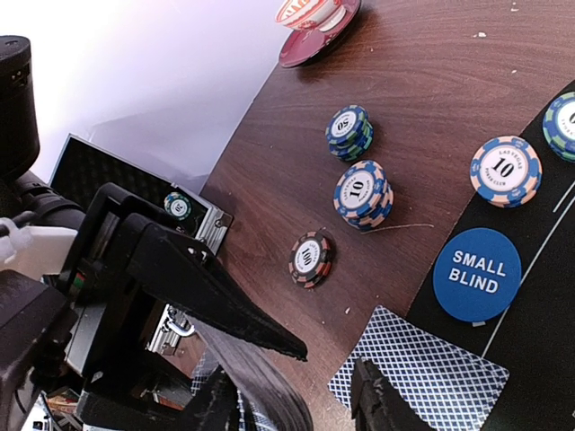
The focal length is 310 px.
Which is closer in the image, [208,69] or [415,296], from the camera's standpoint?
[415,296]

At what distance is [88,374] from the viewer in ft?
0.301

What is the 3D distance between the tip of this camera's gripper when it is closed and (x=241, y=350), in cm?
2.1

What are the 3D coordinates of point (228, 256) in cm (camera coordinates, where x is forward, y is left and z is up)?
(33.6, 7.1, -4.8)

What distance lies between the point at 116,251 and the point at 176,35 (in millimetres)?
486

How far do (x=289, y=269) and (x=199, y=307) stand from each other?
5.70 inches

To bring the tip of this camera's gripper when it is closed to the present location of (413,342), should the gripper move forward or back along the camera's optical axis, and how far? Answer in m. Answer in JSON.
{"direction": "forward", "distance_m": 0.052}

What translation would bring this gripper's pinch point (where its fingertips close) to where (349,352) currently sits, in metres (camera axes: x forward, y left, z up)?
(0.084, -0.035, -0.033)

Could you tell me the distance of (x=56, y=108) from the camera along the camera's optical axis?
14.83 inches

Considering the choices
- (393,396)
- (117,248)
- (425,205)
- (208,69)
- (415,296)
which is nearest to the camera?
(393,396)

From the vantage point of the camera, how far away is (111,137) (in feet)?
1.452

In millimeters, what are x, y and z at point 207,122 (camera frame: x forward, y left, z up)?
(519, 151, 163)

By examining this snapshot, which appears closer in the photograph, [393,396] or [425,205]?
[393,396]

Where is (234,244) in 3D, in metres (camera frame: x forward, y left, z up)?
(0.335, 0.063, -0.035)

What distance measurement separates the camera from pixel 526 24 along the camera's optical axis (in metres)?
0.151

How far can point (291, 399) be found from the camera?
3.12 inches

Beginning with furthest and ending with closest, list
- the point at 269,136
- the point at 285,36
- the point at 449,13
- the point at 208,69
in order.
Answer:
1. the point at 285,36
2. the point at 208,69
3. the point at 269,136
4. the point at 449,13

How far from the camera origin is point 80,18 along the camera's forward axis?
1.127 feet

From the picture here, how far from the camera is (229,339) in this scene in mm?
100

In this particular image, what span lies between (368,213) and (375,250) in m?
0.026

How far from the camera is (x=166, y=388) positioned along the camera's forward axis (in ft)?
0.426

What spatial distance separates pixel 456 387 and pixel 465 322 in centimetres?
3.3

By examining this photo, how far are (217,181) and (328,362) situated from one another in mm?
331

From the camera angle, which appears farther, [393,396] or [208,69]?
[208,69]

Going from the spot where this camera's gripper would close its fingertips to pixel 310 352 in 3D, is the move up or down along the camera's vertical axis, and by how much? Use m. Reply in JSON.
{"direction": "down", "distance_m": 0.043}

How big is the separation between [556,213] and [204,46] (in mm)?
543

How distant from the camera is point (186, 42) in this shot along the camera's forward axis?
45.0cm
